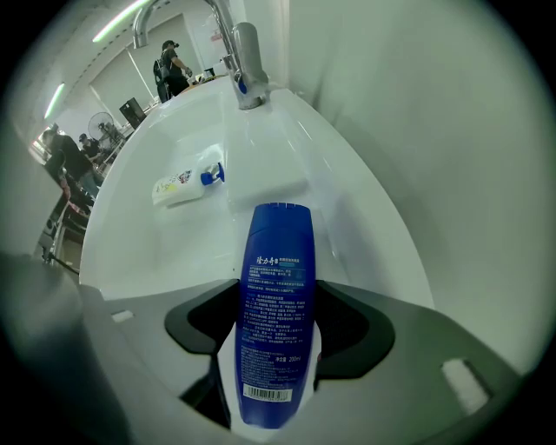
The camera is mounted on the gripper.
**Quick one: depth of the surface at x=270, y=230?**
I'd estimate 93 millimeters.

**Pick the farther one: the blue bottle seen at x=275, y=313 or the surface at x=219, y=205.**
My answer is the surface at x=219, y=205.

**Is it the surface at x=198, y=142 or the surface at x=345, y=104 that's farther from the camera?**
Probably the surface at x=198, y=142.

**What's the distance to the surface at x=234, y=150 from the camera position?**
That's 167 millimeters.

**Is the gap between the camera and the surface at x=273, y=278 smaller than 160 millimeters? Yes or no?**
Yes

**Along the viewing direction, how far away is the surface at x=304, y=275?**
Maybe 82 millimeters.

